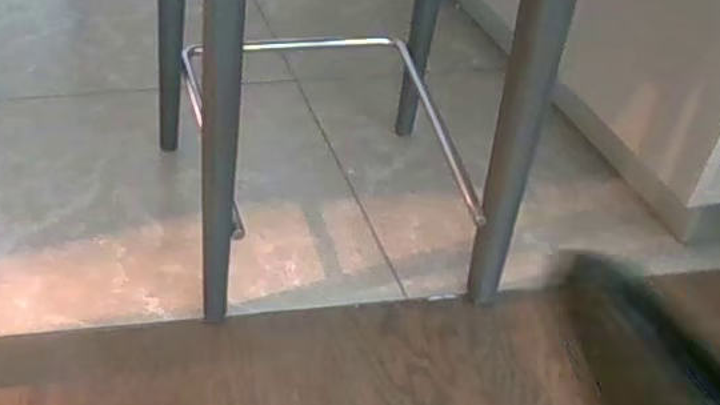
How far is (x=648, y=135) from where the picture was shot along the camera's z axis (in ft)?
4.122

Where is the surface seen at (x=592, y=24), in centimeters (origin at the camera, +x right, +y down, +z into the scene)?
(32.2, -24.9, 137.3)

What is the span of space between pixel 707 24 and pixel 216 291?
2.159 ft

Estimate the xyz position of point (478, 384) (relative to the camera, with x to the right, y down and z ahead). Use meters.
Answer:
(0.132, 0.211, 1.017)

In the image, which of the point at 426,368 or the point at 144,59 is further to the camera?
the point at 144,59

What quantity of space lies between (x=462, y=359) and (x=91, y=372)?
0.438 m

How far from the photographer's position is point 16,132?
1333 millimetres

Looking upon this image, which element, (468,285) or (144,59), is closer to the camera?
(468,285)

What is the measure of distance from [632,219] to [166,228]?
66.5 cm

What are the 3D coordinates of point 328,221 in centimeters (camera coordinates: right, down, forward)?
(-4.8, 2.9, 124.1)

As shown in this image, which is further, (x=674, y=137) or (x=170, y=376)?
(x=674, y=137)

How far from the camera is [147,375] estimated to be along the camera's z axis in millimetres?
954

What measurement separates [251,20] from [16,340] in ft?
3.149

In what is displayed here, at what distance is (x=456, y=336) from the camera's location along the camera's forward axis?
108.0 centimetres

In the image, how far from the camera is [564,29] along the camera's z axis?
37.20 inches

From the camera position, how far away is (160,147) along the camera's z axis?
1.346 metres

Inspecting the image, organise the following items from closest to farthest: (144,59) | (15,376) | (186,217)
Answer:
(15,376) < (186,217) < (144,59)

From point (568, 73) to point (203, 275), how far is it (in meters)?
0.697

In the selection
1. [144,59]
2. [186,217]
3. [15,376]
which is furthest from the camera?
[144,59]

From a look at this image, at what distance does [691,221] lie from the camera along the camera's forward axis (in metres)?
1.284

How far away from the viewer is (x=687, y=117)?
1183mm

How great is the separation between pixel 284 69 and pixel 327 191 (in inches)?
15.04

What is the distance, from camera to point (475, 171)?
139.2 cm
